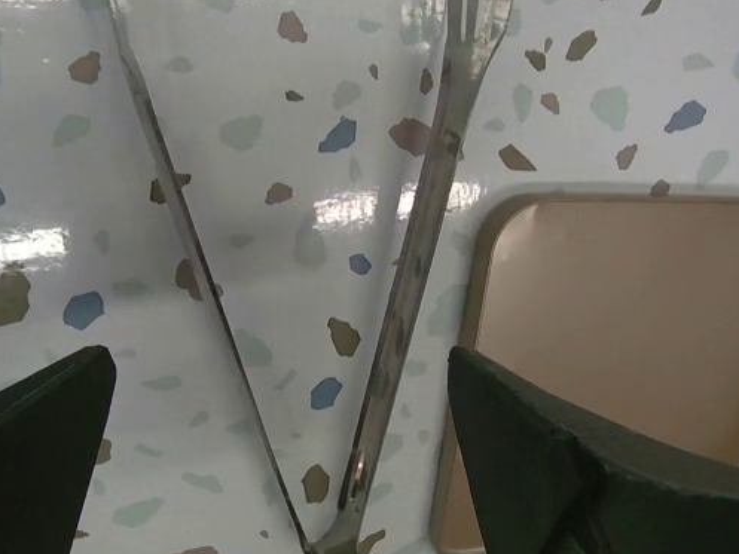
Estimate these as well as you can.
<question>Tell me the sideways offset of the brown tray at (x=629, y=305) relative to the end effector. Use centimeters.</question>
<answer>right: 15.2</answer>
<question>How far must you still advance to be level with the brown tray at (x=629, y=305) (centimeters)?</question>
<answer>7.6</answer>
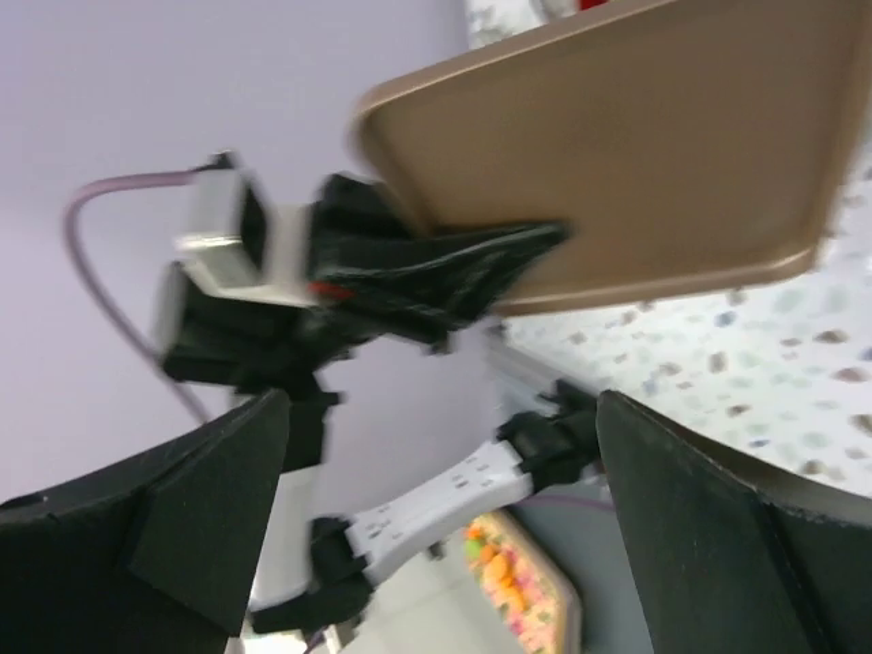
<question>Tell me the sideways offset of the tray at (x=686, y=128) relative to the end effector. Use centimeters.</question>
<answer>right: 9.2</answer>
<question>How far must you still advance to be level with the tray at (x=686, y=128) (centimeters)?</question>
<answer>10.7</answer>
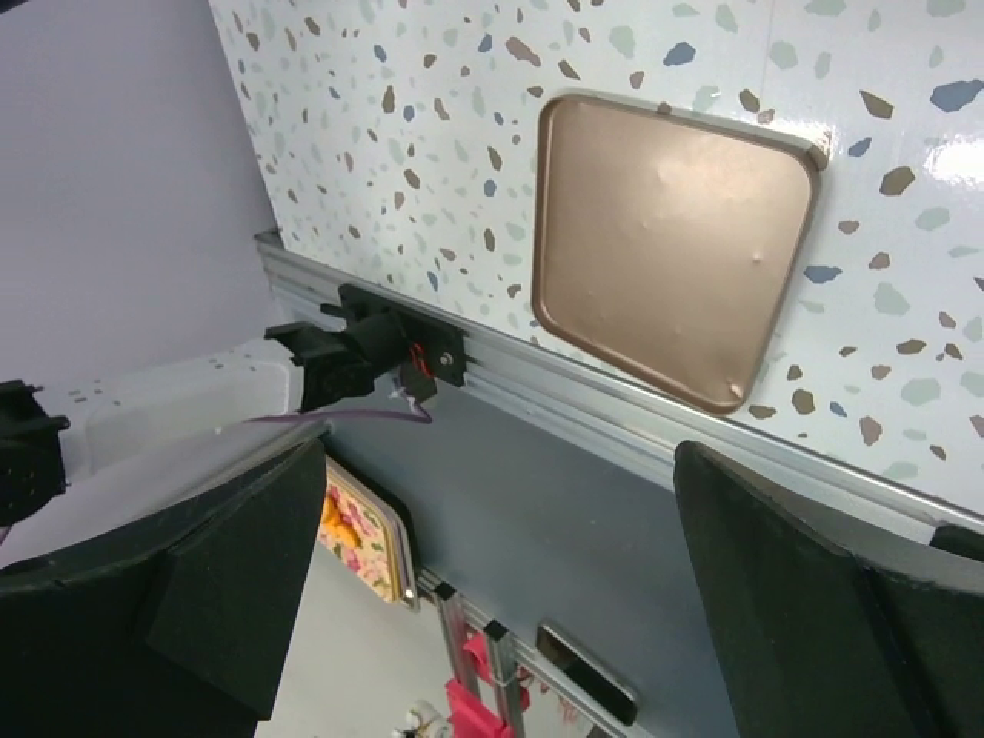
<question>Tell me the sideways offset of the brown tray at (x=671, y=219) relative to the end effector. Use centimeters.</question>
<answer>right: 10.8</answer>
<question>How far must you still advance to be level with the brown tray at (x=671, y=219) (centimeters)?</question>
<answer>24.4</answer>
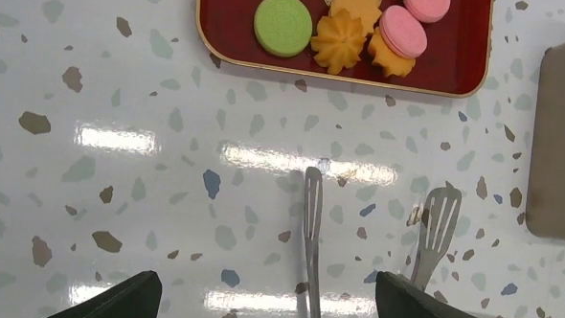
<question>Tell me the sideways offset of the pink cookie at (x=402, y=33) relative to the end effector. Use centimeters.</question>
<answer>right: 10.0</answer>
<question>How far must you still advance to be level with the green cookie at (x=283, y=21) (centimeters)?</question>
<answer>20.9</answer>
